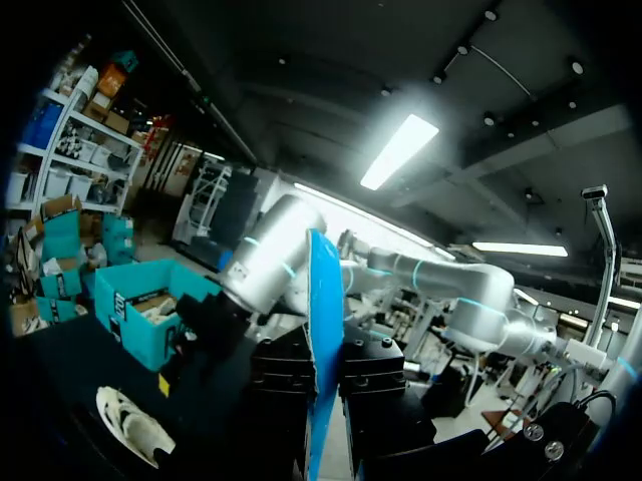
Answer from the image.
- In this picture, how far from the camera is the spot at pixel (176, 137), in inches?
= 118.8
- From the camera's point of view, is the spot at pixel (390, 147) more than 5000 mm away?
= No
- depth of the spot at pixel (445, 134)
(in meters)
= 2.069
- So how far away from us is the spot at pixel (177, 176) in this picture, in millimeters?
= 3536
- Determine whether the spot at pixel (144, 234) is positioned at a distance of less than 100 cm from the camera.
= No
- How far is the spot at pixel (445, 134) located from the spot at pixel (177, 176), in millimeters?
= 4917
